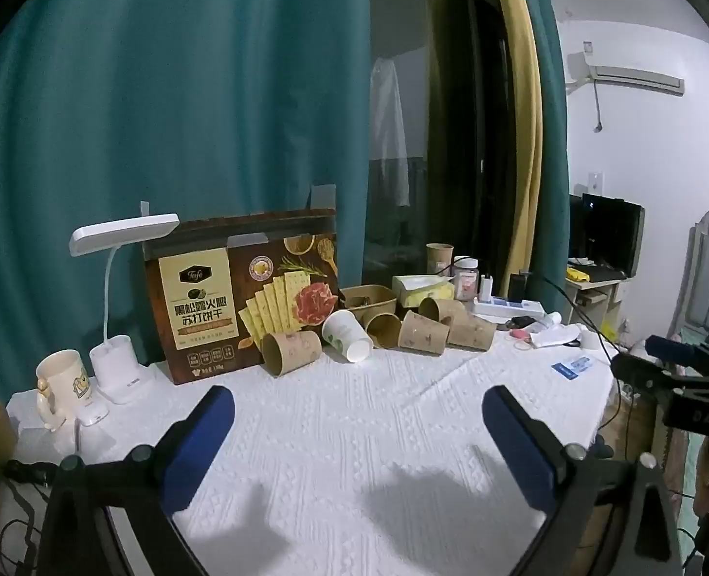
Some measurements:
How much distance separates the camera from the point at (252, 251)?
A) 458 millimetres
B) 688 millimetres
A)

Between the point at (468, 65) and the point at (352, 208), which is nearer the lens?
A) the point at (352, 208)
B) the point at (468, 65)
A)

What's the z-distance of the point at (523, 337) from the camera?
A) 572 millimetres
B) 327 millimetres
A)

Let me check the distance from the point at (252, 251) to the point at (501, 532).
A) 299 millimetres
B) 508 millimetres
B)

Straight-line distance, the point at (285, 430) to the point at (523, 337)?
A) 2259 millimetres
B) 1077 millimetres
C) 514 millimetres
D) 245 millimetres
C)

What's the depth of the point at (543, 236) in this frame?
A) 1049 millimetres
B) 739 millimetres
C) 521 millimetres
A)

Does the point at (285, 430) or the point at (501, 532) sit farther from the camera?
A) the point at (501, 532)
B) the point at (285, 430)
B)

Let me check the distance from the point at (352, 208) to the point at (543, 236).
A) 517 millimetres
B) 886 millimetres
B)

